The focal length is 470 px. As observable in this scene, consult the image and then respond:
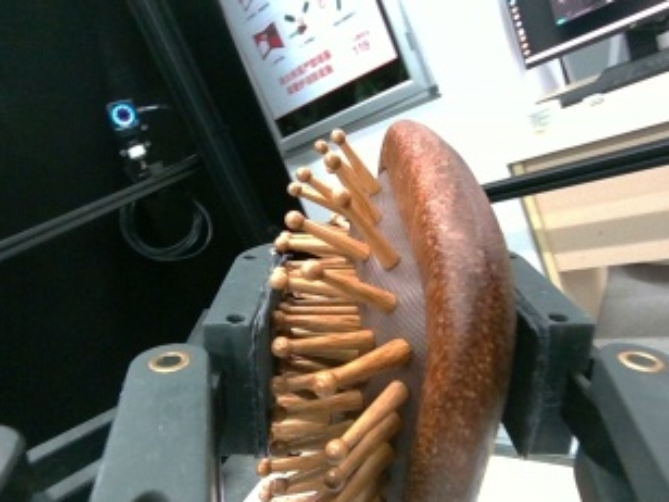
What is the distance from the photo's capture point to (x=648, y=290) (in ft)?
5.317

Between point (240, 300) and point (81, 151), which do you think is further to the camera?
point (81, 151)

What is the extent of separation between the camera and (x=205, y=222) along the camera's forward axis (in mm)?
1481

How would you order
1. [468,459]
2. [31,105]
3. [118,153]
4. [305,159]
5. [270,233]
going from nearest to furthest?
[468,459], [31,105], [118,153], [270,233], [305,159]

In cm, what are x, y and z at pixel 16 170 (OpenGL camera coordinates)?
(-77.5, 19.6, -114.0)

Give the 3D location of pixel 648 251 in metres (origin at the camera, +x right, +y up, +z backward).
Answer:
(0.805, 0.000, -1.205)

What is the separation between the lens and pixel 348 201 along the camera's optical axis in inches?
3.99

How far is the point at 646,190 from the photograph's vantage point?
1134 mm

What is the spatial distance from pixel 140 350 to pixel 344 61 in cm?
101.4

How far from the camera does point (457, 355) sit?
0.070 m

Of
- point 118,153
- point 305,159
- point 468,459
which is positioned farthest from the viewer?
point 305,159

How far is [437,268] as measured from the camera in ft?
0.245

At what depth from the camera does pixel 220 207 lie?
59.11 inches

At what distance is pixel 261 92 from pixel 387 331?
1.594 metres

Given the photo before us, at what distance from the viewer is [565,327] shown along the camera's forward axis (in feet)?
0.254

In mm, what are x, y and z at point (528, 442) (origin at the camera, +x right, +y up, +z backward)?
(35, -34, -84)

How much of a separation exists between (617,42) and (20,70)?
1.768m

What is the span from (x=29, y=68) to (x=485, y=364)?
1.432 m

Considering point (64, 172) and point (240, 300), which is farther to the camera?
point (64, 172)

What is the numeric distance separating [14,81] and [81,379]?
0.762m

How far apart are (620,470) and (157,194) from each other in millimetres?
1465

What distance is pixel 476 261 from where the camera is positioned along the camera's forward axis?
7.3 centimetres

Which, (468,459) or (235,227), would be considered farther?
(235,227)
